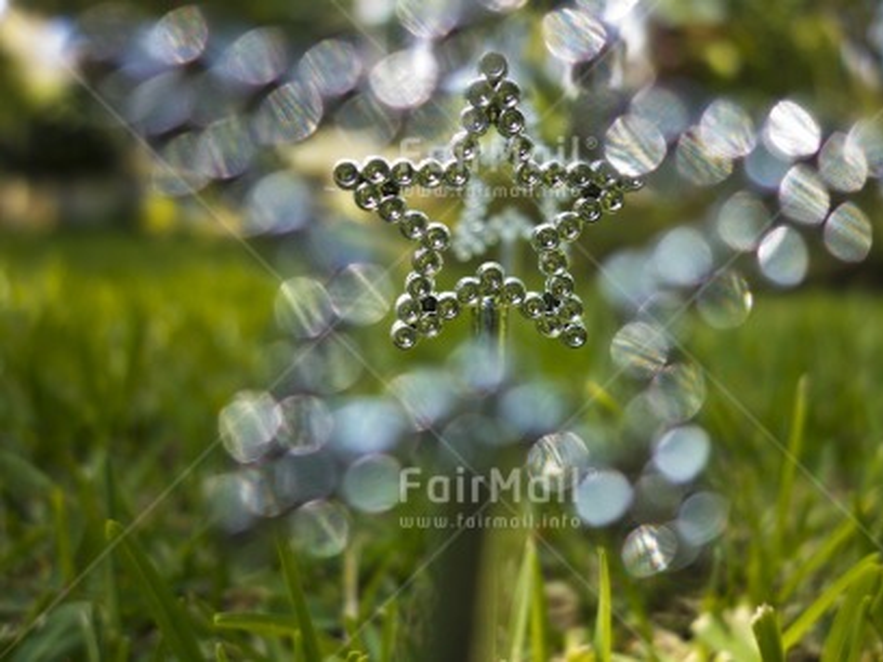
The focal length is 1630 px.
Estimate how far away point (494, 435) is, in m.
0.326
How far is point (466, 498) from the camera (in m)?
0.322
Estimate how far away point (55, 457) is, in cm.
57.4
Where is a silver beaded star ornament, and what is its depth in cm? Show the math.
Position in the image: (457, 176)
Endpoints: (468, 85), (565, 345)
Span in pixels = √((565 − 468)² + (345 − 85)²) = 278 px
True span ≈ 6.1 cm
Depth = focal length × true span ÷ span in pixels = 1630 × 6.1 ÷ 278 = 35.8 cm
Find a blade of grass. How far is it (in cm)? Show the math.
Position in the image: (791, 464)
Endpoints: (780, 554), (806, 377)
Span in pixels = √((806 − 780)² + (554 − 377)²) = 179 px
True span ≈ 5.1 cm
Depth = focal length × true span ÷ span in pixels = 1630 × 5.1 ÷ 179 = 46.4 cm
